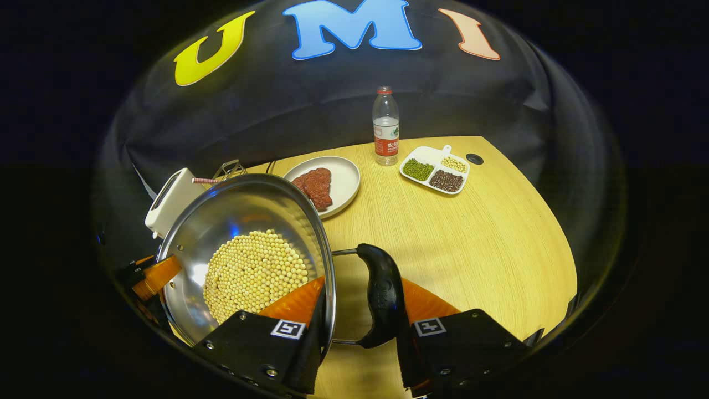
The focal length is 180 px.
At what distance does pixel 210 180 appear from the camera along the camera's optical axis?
335 mm

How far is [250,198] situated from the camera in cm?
18.2

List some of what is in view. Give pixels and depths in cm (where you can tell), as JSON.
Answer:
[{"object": "wooden table", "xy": [487, 238], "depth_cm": 25.4}, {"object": "pot", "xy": [238, 210], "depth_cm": 18.9}, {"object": "divided dish", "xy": [436, 169], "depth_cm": 38.3}, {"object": "water bottle", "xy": [386, 127]}]

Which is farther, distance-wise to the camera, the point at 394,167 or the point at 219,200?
the point at 394,167

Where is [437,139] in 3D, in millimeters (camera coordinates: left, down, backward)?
(-270, -241, -503)

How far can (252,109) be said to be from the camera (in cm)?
38.0

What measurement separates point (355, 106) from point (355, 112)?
1.9 centimetres

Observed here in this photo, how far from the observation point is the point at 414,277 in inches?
9.55

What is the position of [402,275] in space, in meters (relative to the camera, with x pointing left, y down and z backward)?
(-0.074, 0.126, -0.250)

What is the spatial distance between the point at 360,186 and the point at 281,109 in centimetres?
33.9

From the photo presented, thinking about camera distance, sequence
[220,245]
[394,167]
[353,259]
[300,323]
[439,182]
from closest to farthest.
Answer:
[300,323]
[220,245]
[353,259]
[439,182]
[394,167]

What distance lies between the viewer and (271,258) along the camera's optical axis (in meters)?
0.17

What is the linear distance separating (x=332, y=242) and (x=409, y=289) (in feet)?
0.75

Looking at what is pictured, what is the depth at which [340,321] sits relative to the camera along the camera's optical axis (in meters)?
0.21

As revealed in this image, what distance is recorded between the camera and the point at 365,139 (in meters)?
0.52

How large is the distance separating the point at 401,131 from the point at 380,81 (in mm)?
194

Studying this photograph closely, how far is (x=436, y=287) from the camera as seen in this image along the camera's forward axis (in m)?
0.22

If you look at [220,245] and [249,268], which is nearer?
[249,268]
